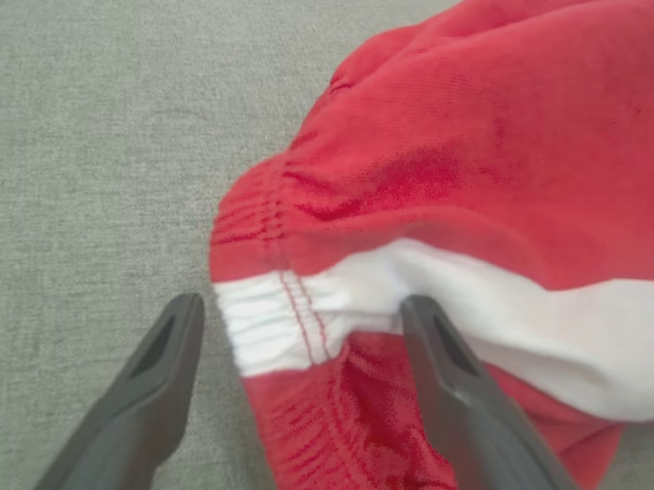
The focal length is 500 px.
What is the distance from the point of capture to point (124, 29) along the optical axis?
0.730ft

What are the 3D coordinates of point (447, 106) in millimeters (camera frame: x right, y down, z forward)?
(28, -32, 123)

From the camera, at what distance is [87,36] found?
0.698 feet

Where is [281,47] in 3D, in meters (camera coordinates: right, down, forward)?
(-0.021, -0.091, 0.237)

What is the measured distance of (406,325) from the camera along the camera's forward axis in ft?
0.329

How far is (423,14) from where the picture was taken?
0.309 meters

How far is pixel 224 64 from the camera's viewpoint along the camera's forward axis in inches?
8.49

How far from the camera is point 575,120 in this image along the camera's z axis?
5.38 inches

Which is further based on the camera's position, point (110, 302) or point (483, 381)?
point (110, 302)

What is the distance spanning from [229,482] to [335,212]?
6.7 cm

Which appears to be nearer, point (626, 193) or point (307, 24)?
point (626, 193)

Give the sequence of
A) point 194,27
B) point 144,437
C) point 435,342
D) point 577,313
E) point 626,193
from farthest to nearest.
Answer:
point 194,27, point 626,193, point 577,313, point 435,342, point 144,437

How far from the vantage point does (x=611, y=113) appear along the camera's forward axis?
5.59 inches

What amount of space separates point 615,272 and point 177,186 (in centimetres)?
12.8

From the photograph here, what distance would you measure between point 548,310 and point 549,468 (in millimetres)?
53

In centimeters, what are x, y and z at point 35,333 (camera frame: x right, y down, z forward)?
(-7.5, 2.3, 11.9)

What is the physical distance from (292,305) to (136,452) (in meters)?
0.042

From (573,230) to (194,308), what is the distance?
96 mm

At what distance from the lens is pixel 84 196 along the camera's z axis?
0.493 feet

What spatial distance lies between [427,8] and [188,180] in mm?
229

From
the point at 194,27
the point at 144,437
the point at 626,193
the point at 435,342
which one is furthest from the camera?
the point at 194,27

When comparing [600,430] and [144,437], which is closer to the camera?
[144,437]

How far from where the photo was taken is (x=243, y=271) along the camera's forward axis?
0.332 feet
